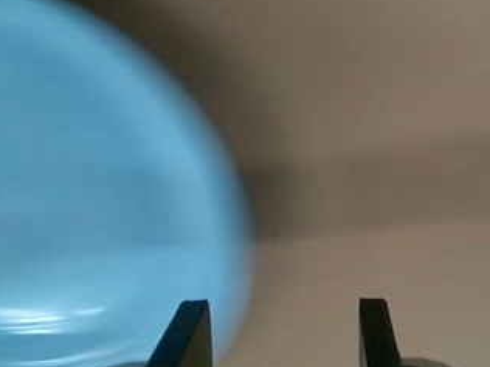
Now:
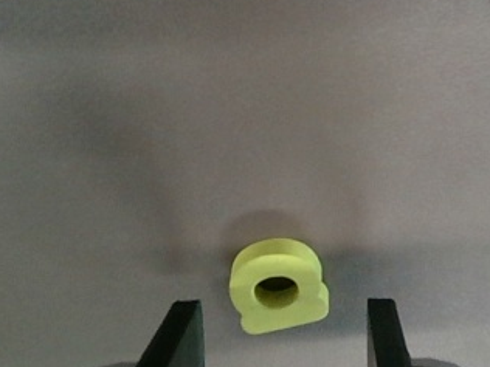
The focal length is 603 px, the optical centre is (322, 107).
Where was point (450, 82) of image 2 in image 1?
out of view
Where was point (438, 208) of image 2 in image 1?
out of view
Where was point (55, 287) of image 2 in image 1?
out of view
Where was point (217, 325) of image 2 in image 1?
out of view
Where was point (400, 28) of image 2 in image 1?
out of view
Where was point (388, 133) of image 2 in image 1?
out of view
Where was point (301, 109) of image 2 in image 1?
out of view
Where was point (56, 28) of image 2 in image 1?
out of view
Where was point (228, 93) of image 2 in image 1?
out of view
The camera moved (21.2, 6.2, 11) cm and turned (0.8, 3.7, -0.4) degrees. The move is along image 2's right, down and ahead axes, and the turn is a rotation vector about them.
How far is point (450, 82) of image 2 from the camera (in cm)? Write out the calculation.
Same point in image 1: out of view, so can't triangulate
Estimated depth ≈ 14.7 cm
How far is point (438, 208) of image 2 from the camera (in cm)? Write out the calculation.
Same point in image 1: out of view, so can't triangulate
Estimated depth ≈ 16.1 cm
